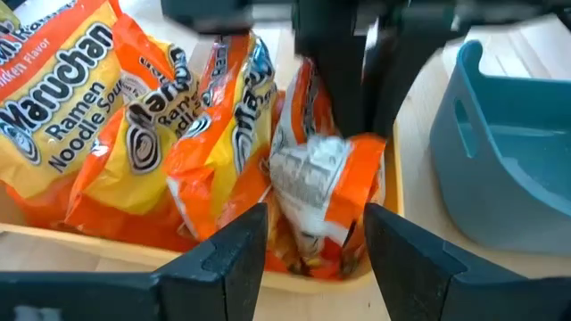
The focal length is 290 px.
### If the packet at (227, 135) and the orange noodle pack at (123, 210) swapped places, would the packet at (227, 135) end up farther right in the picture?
No.

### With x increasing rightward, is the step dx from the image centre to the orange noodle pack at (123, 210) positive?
No.

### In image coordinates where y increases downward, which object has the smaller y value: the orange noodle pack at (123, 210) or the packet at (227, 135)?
The packet.

